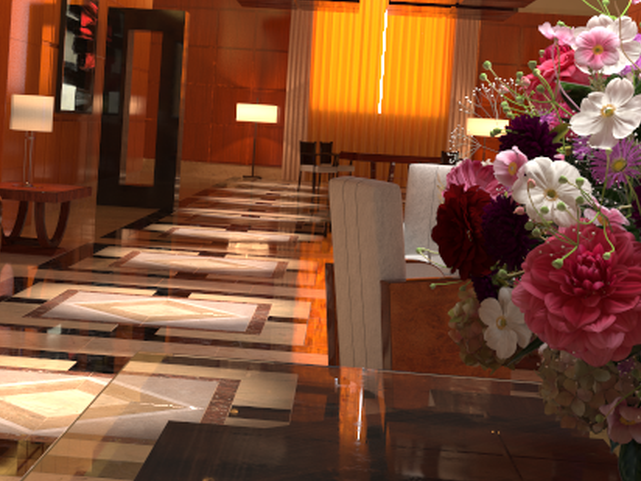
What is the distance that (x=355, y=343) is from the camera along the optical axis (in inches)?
235

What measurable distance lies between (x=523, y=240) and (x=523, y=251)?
1 cm

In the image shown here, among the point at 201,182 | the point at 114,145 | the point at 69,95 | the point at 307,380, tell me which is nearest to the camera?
the point at 307,380

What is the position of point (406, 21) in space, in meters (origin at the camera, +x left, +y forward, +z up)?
(-1.77, 28.29, 4.51)

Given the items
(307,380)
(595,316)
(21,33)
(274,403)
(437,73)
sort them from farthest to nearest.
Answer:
(437,73) → (21,33) → (307,380) → (274,403) → (595,316)

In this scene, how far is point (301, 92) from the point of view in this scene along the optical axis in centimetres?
2843

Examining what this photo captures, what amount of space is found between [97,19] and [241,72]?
11.7 meters

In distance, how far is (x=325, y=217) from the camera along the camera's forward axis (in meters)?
17.8

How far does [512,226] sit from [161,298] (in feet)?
24.3

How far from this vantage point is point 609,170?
1451 millimetres

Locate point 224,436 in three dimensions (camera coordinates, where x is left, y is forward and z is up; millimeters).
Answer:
(132, 1906, -268)

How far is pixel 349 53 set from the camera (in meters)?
28.4

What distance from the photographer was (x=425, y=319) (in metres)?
5.60

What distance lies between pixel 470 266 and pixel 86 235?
11.5 meters

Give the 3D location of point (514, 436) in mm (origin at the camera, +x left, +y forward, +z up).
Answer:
(-279, 2050, -283)

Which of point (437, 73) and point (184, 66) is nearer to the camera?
point (184, 66)

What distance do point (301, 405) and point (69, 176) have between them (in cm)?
1440

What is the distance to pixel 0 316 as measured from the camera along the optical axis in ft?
25.1

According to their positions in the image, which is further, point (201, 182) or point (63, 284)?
point (201, 182)

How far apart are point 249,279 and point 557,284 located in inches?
348

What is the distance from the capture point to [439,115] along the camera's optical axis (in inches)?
1120

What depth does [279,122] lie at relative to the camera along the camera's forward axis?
28615mm
